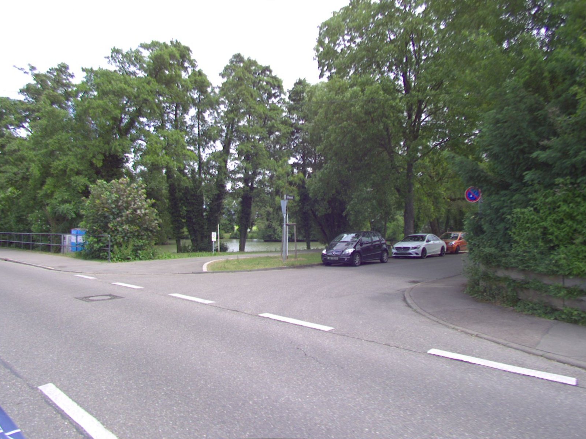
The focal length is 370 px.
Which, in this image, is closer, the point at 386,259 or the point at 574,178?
the point at 574,178

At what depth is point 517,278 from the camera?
24.5 ft

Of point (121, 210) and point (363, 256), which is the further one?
point (121, 210)

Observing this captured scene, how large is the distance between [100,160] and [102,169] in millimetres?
2940

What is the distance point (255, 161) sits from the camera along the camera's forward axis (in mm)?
31232

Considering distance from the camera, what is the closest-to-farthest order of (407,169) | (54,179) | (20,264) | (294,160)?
1. (20,264)
2. (54,179)
3. (407,169)
4. (294,160)

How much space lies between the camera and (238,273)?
13.7 metres

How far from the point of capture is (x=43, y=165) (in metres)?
22.4

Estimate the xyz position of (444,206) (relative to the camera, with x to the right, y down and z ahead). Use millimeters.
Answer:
(11236, -917, 27898)

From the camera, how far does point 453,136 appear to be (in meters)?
21.6

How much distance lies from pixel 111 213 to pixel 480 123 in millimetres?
15724

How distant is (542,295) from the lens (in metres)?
6.79

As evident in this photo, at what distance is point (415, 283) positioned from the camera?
10717mm

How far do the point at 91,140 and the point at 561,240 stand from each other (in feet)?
83.7

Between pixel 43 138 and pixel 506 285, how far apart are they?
26.6 metres

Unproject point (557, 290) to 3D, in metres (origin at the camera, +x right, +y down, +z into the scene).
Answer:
(4.45, 1.17, 6.43)

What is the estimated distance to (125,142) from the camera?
22.3 metres

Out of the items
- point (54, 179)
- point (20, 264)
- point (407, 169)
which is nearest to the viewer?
point (20, 264)

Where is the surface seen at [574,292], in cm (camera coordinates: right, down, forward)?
(455, 115, 618)

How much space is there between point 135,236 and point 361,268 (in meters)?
11.0

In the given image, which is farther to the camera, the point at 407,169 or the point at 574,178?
the point at 407,169

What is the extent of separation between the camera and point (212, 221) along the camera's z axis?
33.0 m

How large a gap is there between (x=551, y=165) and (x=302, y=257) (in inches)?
570
